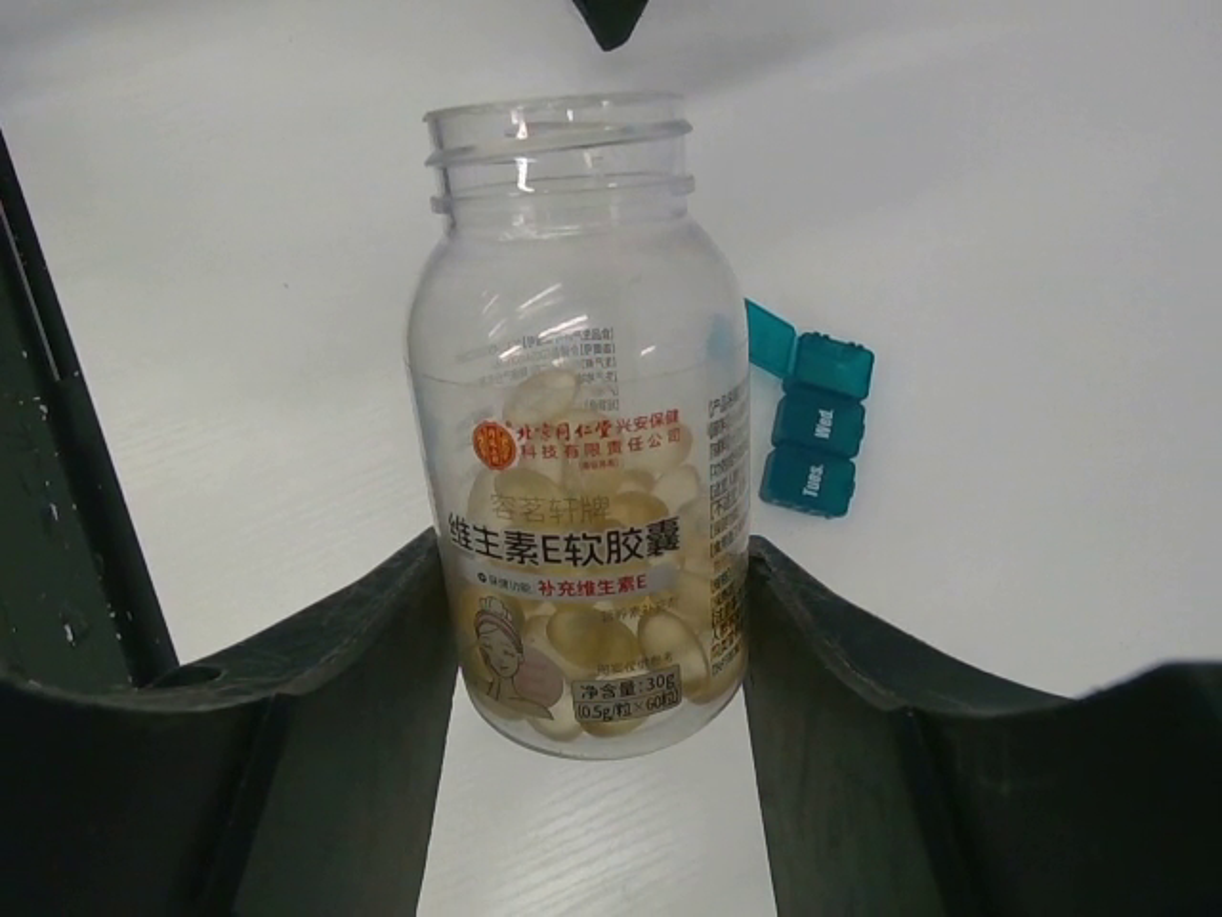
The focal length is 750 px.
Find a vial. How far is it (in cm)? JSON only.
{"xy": [579, 323], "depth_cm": 9.3}
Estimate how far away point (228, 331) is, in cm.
35.6
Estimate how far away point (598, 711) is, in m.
0.108
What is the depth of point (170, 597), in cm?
33.0
